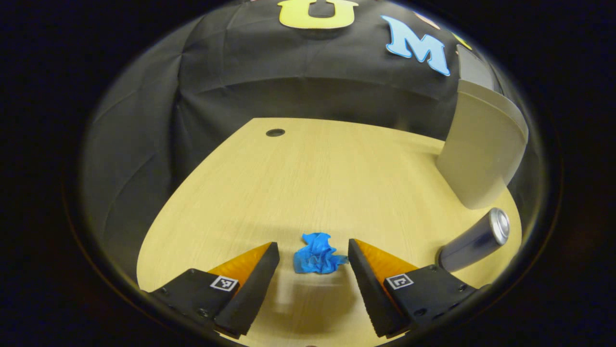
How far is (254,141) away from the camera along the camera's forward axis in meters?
0.395

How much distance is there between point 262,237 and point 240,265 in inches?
3.72

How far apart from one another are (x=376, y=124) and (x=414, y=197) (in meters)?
0.434

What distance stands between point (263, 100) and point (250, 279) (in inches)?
25.03

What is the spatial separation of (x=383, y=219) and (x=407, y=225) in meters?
0.045

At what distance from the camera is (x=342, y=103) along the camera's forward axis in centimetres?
51.6

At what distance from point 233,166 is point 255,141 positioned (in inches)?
4.87

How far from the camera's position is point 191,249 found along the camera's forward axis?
152 millimetres

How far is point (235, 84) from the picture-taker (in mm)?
466

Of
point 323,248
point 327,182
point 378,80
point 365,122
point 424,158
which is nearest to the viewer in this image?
point 323,248

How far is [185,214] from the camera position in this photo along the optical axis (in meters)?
0.199

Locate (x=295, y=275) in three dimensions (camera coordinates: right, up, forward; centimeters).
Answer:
(-1.6, -13.1, 14.8)

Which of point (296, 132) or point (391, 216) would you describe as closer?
point (391, 216)

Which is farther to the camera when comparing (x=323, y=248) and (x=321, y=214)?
(x=321, y=214)

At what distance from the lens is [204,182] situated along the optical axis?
26.2 cm

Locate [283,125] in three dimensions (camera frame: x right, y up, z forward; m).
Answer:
(-0.085, 0.202, 0.486)

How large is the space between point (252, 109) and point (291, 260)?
62.3 cm

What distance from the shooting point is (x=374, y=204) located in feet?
0.776

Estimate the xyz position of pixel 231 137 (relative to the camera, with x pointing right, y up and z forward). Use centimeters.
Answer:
(-23.9, 14.3, 41.9)

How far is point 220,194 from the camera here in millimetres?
241

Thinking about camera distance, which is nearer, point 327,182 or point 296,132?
point 327,182

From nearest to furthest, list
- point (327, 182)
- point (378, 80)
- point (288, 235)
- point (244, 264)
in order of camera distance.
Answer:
point (244, 264) → point (288, 235) → point (327, 182) → point (378, 80)

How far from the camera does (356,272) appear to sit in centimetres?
10.9
